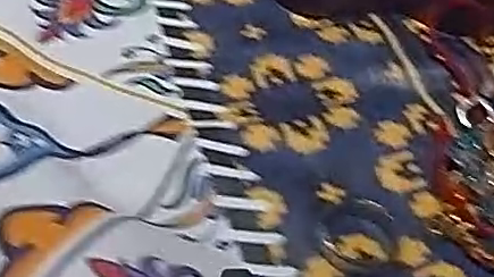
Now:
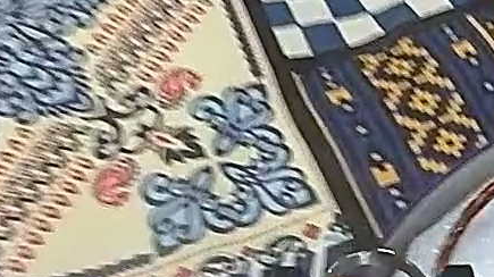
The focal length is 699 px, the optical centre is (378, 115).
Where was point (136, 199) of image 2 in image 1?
out of view
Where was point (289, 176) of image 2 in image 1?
out of view
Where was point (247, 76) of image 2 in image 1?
out of view
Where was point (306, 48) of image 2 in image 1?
out of view
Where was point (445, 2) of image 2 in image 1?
out of view
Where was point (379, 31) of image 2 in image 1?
out of view
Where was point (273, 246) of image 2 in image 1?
out of view
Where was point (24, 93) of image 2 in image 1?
out of view
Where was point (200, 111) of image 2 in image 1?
out of view
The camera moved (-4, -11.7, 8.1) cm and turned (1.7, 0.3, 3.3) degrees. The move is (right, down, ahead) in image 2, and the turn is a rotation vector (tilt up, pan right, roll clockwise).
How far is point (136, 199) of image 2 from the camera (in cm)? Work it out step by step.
In image 1: out of view, so can't triangulate
Depth by eye ≈ 20.5 cm
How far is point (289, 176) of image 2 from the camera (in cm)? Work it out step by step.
In image 1: out of view, so can't triangulate
Depth by eye ≈ 21.7 cm
